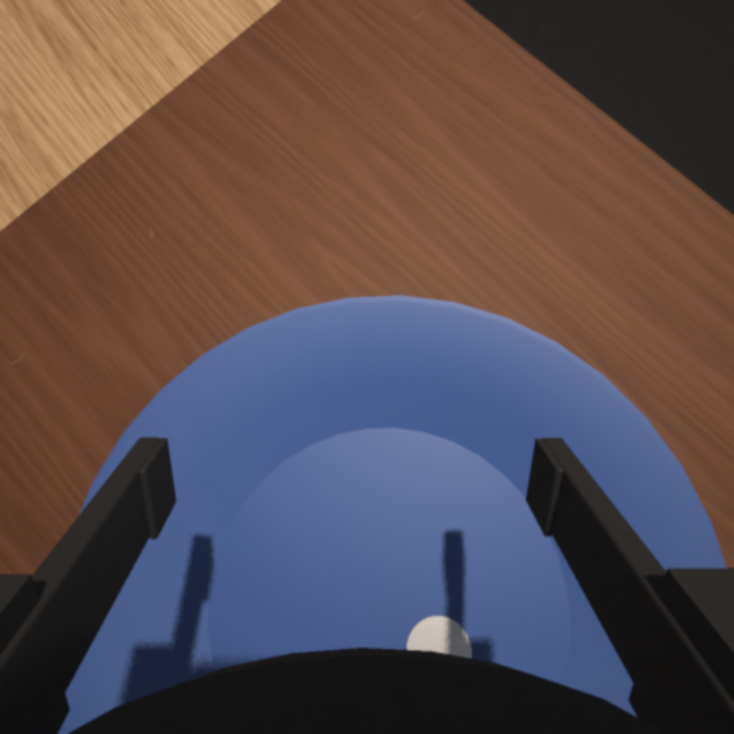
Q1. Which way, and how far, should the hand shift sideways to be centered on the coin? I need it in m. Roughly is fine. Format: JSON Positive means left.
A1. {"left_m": -0.03}

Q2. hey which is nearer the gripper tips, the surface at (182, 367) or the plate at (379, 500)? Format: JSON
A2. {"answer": "plate"}

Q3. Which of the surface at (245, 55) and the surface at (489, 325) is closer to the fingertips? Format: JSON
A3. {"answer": "surface at (489, 325)"}

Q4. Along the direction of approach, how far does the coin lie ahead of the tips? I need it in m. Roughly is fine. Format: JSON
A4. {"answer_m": 0.04}

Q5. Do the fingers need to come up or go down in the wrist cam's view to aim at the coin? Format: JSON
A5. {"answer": "down"}

